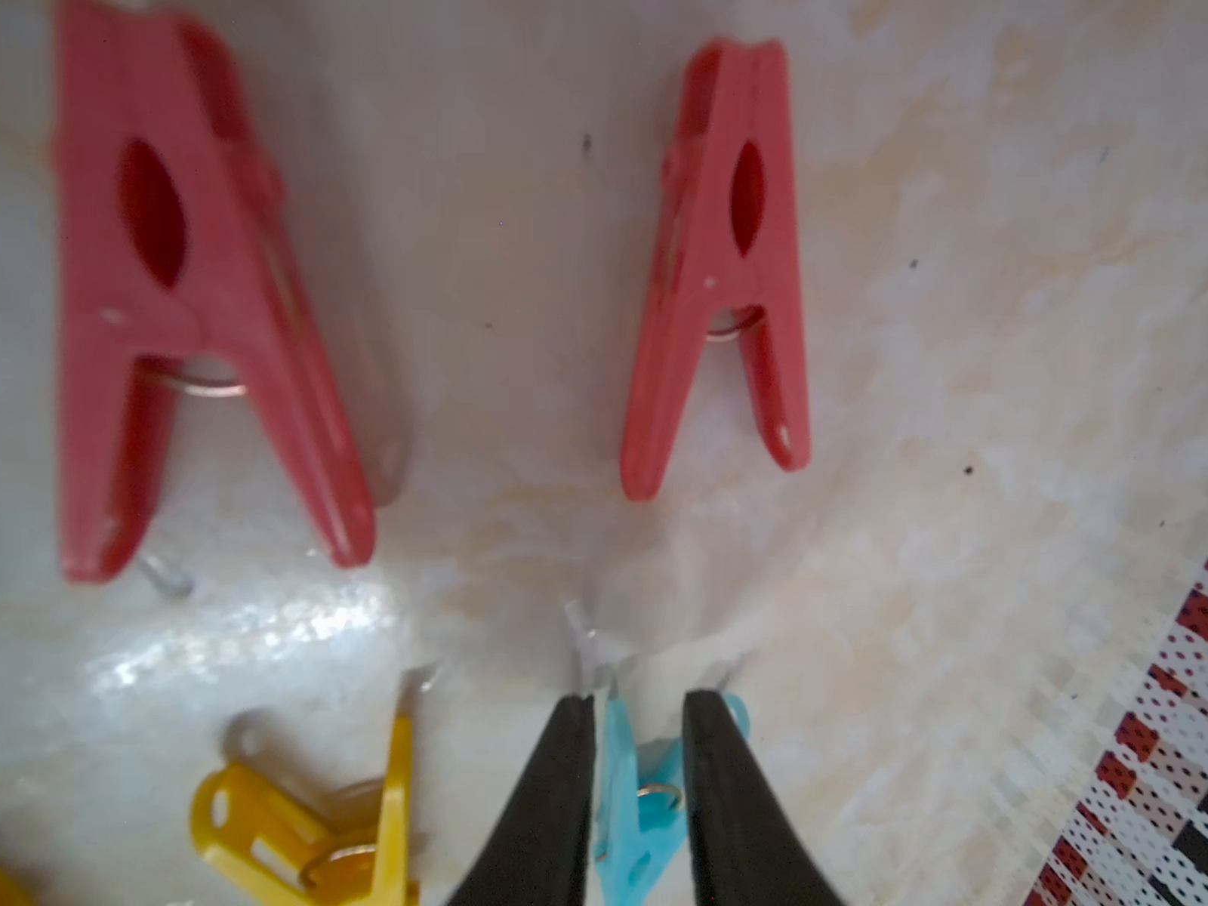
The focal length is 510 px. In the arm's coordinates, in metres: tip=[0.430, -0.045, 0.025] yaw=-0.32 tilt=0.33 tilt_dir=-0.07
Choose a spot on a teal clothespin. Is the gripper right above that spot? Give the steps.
Teal clothespin: pixel (617, 753)
Spot straight below the gripper: (621, 700)
Offset right in the picture ≈ -0.002 m
Offset up in the picture ≈ -0.008 m
Picture right, in the arm's axes = (cos(yaw), sin(yaw)) = (cos(-0.32), sin(-0.32)) = (0.949, -0.315)
Picture up, in the arm's axes = (-sin(yaw), cos(yaw)) = (0.315, 0.949)
Move = offset right · picture right + offset up · picture up = -0.002 · (0.949, -0.315) + (-0.008) · (0.315, 0.949) = (-0.004, -0.007) m
Target = tip + move = (0.430, -0.045) + (-0.004, -0.007) = (0.426, -0.052) m
Length of the move = √((-0.004)² + (-0.007)²) = 0.008 m
Lined up (within 0.02 m)? 0.008 < 0.02, so yes
